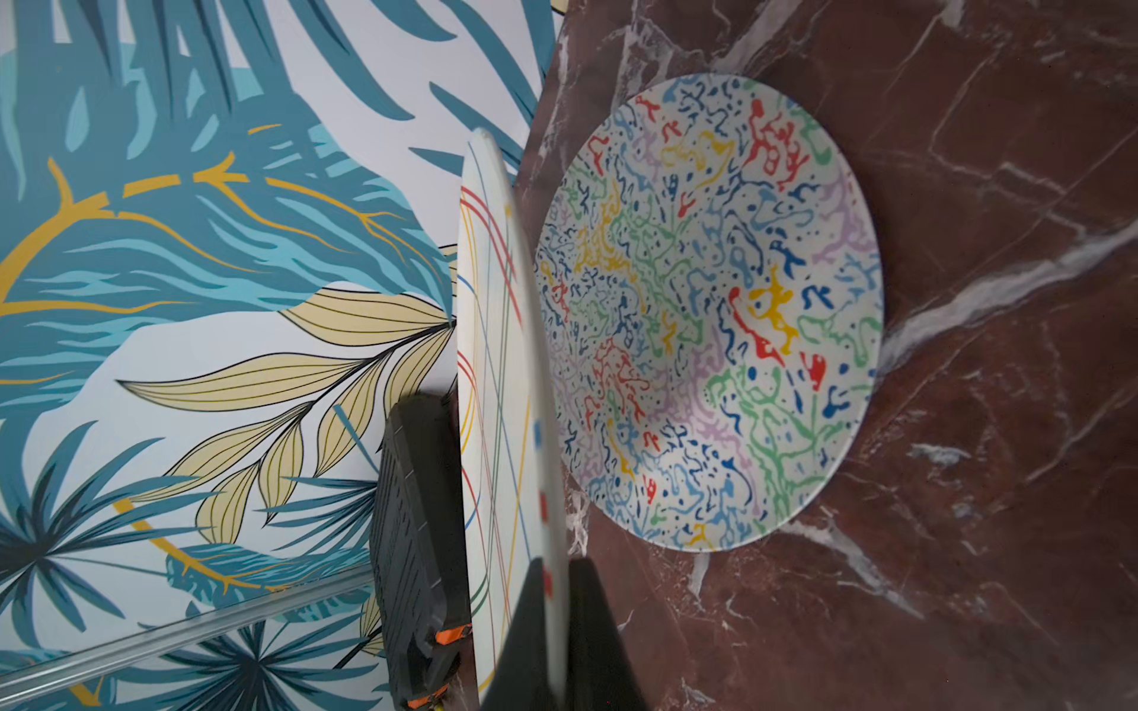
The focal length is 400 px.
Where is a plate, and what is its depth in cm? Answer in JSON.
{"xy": [709, 260], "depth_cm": 18.7}
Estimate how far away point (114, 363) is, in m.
0.36
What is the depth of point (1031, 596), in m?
0.11
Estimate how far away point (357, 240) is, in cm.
36.9
